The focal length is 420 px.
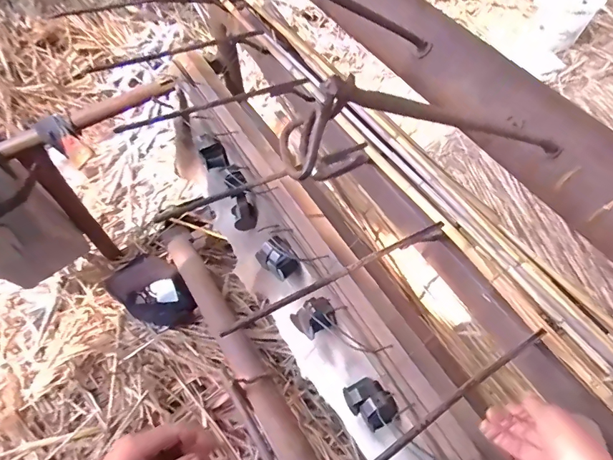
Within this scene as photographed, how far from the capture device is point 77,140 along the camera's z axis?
2.563 ft

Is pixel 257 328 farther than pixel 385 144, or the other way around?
pixel 257 328

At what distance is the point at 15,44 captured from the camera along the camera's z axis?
1.01 meters

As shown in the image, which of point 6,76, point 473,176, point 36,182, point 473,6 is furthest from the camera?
point 473,6

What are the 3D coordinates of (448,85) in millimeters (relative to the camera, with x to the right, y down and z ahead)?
(135, -138, 407)

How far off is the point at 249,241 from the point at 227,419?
52.3 cm

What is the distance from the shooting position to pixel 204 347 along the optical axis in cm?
110.1

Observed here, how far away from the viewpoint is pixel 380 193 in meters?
0.81

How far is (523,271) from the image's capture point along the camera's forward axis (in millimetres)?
509

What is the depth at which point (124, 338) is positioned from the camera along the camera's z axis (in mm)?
1040

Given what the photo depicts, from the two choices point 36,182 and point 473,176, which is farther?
point 473,176

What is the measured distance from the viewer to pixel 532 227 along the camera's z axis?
1.54 m

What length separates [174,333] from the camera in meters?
1.07

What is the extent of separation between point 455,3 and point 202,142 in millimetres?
2101

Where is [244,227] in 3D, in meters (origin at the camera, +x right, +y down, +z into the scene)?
(-0.129, -0.006, 0.875)

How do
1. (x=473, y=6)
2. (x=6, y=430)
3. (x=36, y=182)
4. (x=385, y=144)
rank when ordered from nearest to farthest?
(x=385, y=144)
(x=36, y=182)
(x=6, y=430)
(x=473, y=6)

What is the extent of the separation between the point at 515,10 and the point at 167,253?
2.42 meters

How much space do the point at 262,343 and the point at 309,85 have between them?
75.0cm

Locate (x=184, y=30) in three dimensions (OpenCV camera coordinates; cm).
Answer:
(-50.5, -82.2, 172.6)

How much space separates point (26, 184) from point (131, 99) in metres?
0.26

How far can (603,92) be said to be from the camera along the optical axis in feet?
5.96

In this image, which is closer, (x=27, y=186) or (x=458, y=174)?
(x=27, y=186)

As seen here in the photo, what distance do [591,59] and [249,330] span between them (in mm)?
2242
